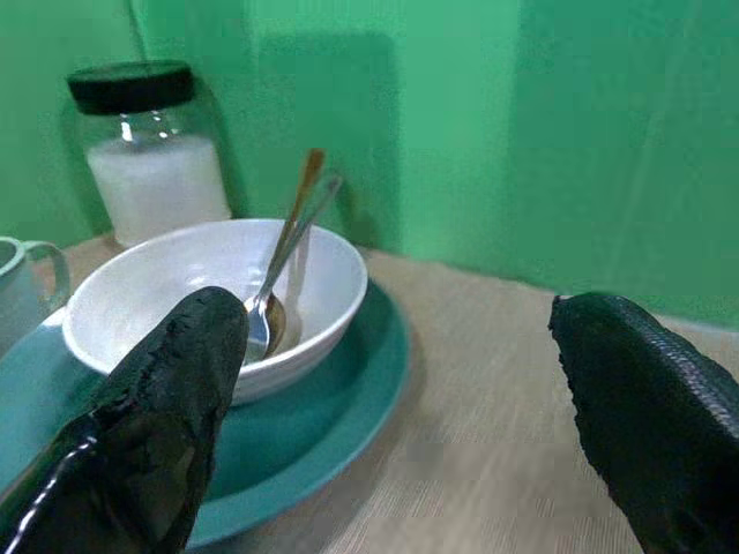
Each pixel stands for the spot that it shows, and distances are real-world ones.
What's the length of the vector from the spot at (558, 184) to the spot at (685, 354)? Best guess: 268 millimetres.
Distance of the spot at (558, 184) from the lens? 314 millimetres.
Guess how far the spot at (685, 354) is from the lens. Roughly 68 millimetres from the viewpoint.
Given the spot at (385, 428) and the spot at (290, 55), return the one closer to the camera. The spot at (385, 428), I think.
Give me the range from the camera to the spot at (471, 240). The depth is 364 millimetres.
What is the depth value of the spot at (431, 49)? About 312 millimetres.
